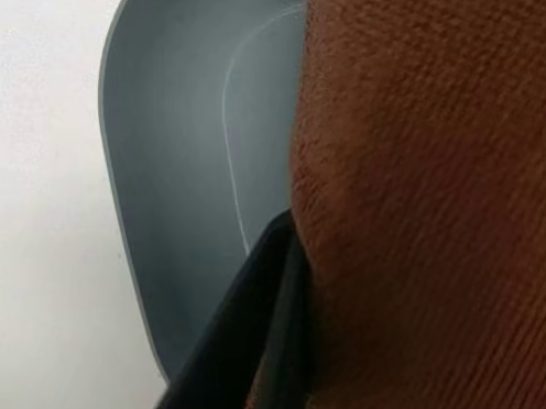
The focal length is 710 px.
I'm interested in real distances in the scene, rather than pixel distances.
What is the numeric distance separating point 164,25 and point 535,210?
0.348ft

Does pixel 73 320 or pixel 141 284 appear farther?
pixel 73 320

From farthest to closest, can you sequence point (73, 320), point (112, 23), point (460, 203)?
point (73, 320)
point (112, 23)
point (460, 203)

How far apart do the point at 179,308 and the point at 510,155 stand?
0.110 m

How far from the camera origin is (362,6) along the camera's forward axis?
0.309ft

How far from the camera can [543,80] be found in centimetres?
8.4

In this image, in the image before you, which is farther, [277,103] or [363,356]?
[277,103]

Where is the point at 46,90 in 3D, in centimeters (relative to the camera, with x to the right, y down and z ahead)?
(-5.6, -2.9, 19.6)

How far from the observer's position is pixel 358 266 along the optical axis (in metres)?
0.105

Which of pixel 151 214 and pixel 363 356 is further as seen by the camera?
pixel 151 214

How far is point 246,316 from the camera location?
4.38 inches

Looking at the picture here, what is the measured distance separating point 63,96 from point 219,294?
0.213 ft

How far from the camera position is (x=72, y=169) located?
199 millimetres

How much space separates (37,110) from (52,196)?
0.074 ft

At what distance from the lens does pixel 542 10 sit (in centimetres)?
8.1

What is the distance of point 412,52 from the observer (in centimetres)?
9.1

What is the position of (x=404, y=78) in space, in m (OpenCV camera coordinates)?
(0.017, -0.016, 0.092)

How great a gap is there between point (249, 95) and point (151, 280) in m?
0.050

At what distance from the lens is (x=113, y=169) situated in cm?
17.0

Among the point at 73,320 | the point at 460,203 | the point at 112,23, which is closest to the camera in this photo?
the point at 460,203

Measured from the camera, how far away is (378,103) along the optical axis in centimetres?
9.5

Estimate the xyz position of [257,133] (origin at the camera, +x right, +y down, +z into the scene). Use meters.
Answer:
(-0.003, -0.017, 0.178)
